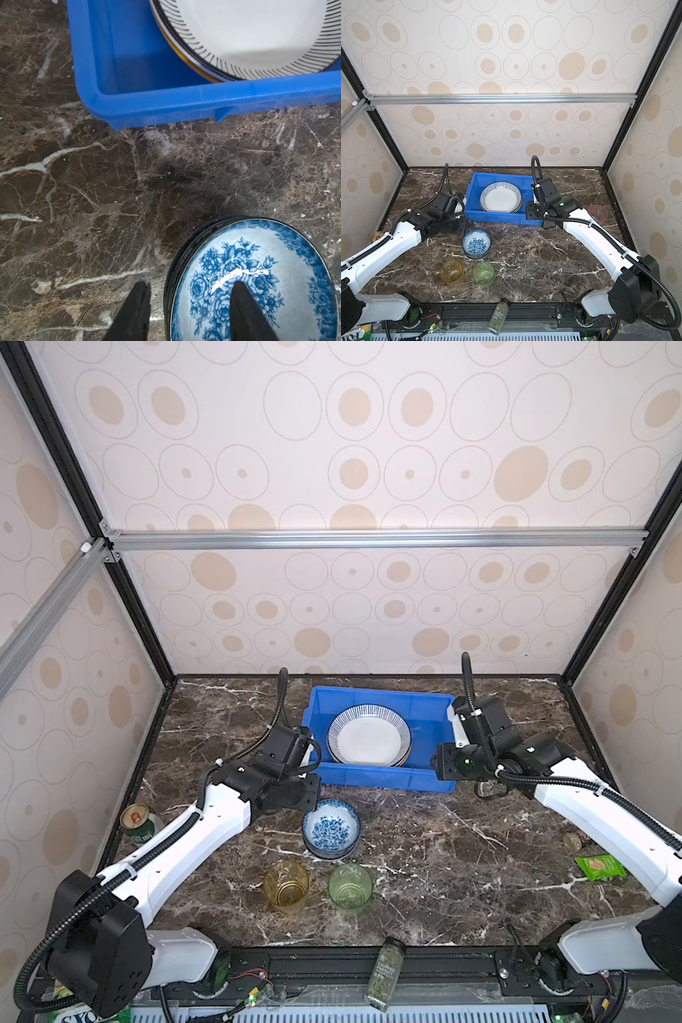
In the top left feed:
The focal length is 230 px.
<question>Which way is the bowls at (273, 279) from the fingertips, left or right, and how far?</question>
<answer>7.1 centimeters right, approximately.</answer>
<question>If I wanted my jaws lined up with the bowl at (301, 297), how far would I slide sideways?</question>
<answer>Roughly 8.7 centimeters right.</answer>
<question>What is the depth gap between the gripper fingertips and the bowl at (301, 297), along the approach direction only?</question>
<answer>5.2 centimeters or so.</answer>
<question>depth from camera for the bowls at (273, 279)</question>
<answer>19.0 centimeters, roughly.</answer>
